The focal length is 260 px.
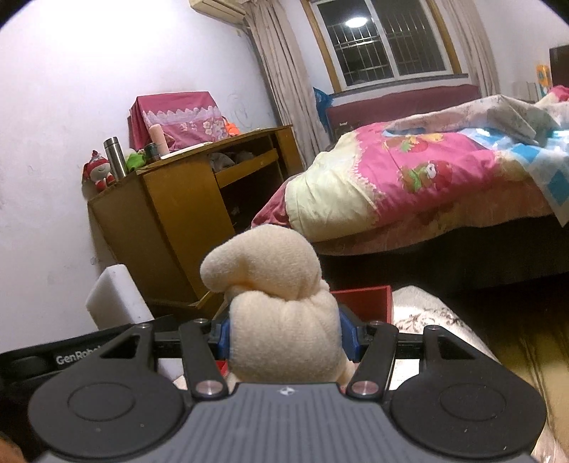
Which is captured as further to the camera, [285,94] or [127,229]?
[285,94]

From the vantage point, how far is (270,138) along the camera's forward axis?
1506mm

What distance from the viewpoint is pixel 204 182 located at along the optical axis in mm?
972

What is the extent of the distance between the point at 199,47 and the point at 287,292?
91.13 inches

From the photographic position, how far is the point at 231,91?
2014mm

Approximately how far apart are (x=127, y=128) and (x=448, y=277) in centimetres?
147.7

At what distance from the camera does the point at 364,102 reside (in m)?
2.326

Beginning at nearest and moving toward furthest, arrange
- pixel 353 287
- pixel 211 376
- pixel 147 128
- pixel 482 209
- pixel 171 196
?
pixel 211 376
pixel 482 209
pixel 353 287
pixel 171 196
pixel 147 128

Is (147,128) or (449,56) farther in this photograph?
(449,56)

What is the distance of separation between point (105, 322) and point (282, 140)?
156.2 centimetres

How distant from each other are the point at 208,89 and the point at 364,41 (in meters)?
1.910

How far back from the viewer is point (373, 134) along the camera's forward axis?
106.3 centimetres

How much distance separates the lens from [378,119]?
2.301 meters

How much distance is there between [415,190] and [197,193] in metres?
0.765

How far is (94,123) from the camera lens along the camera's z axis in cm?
91.0

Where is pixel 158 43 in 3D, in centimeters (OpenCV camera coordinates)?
(-85.3, -135.3, 122.2)

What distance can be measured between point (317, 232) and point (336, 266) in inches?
3.65

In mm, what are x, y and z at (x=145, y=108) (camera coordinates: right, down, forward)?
(-719, -708, 1082)

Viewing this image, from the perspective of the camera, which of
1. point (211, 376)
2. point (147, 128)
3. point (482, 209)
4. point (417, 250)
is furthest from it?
point (147, 128)

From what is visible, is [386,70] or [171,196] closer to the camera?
[171,196]

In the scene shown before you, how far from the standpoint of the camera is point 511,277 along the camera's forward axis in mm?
431

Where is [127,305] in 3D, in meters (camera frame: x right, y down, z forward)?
(-0.113, 0.041, 0.161)

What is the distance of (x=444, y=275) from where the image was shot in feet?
1.605
